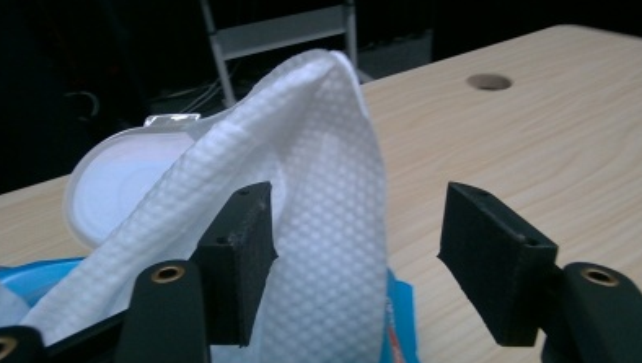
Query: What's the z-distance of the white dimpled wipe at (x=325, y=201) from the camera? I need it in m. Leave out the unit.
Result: 0.11
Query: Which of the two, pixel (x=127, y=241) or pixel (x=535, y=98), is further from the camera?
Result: pixel (x=535, y=98)
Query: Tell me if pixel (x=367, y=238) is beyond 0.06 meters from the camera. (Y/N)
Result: Y.
